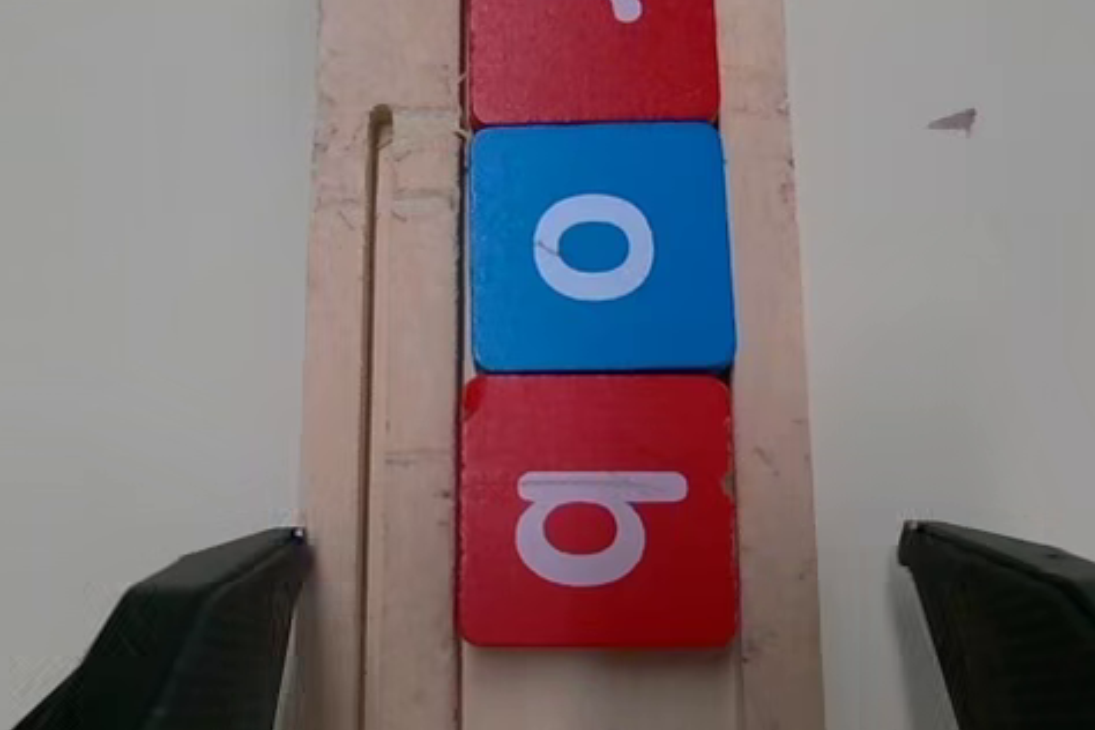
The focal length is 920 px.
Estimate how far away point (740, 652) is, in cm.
9.7
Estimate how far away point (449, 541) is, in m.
0.10
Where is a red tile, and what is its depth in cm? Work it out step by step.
Position in the image: (622, 49)
Opposite edges: (470, 22), (715, 16)
Span in the image = sqrt((715 - 470)**2 + (22 - 16)**2) = 245 px
True span ~ 3.0 cm
Depth = focal length * true span / span in the image = 920 * 3.0 / 245 = 11.3 cm
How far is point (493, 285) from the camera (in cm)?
10.2
